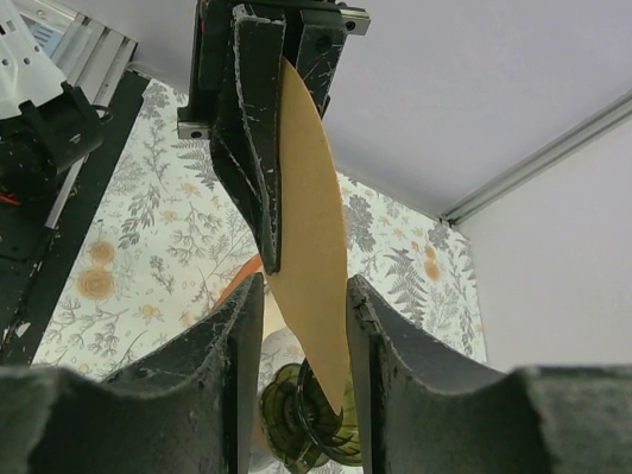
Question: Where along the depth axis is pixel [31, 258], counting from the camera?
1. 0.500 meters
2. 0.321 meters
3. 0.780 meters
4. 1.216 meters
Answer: 1

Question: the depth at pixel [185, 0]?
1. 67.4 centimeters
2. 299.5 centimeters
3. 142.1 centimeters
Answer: 1

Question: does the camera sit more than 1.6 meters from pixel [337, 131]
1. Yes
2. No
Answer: 2

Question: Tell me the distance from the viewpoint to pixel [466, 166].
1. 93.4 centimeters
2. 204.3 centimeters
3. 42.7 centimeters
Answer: 1

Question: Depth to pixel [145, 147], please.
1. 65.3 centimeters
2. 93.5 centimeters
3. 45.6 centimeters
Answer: 1

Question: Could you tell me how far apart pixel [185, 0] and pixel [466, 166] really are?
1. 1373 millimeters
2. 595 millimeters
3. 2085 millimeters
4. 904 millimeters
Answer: 2

